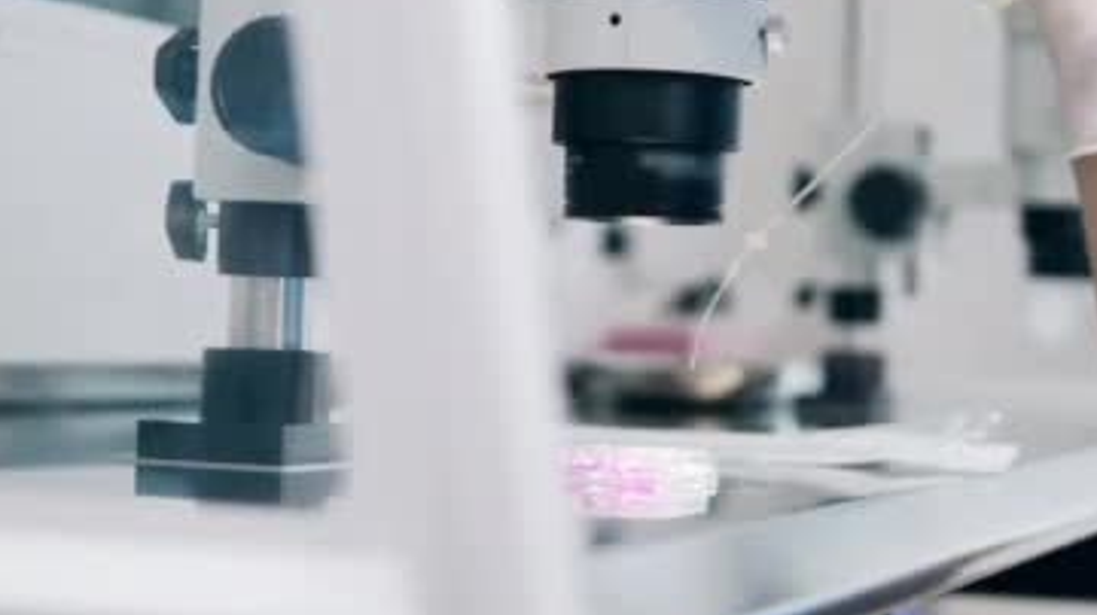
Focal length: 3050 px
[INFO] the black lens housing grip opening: 6.1 centimeters
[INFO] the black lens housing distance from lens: 103.2 centimeters
